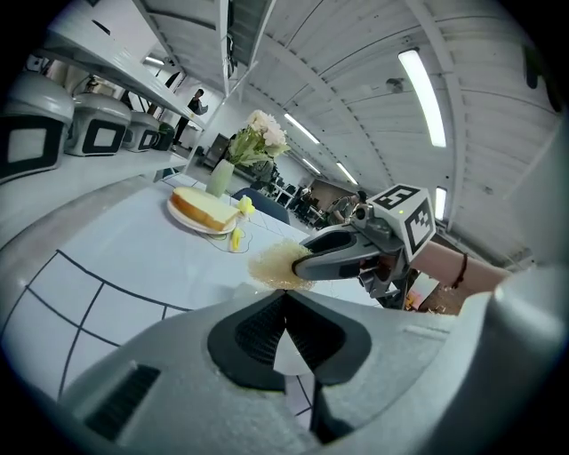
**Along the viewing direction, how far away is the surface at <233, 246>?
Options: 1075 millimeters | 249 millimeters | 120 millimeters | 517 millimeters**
249 millimeters

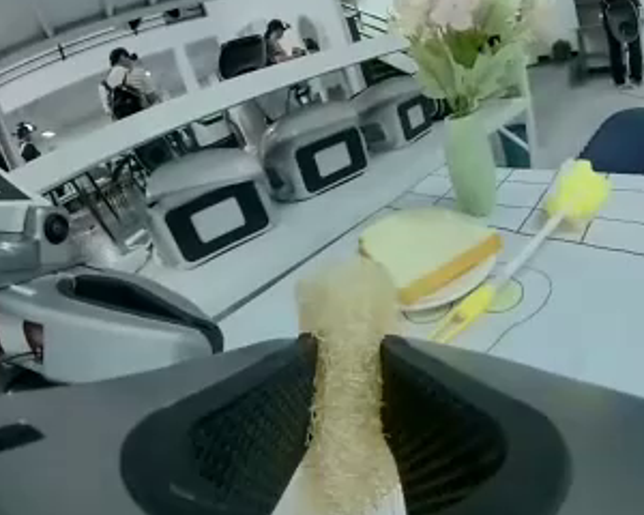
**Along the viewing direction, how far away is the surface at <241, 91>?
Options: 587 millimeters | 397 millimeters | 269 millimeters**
587 millimeters

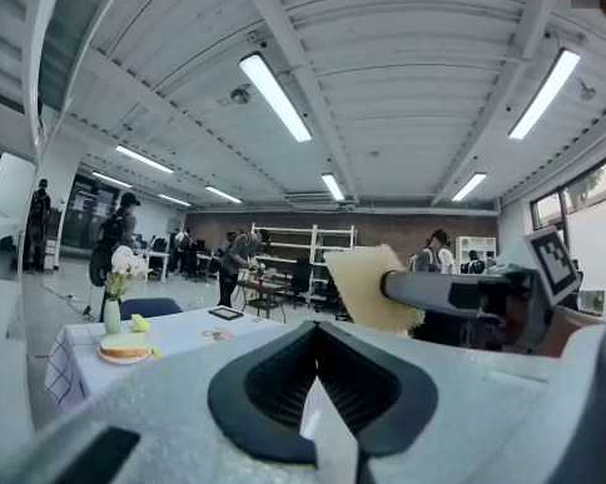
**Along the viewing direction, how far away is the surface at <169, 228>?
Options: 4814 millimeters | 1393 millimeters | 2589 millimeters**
4814 millimeters

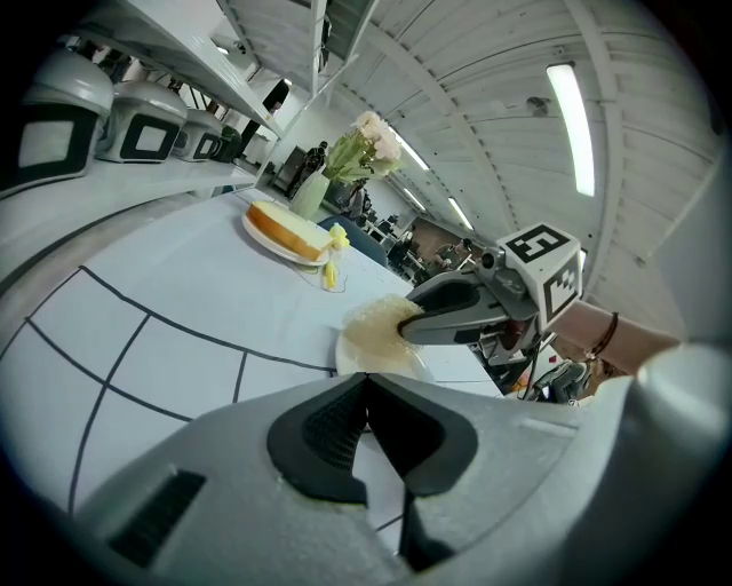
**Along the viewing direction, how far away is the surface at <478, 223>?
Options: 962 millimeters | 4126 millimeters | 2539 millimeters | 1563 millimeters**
4126 millimeters

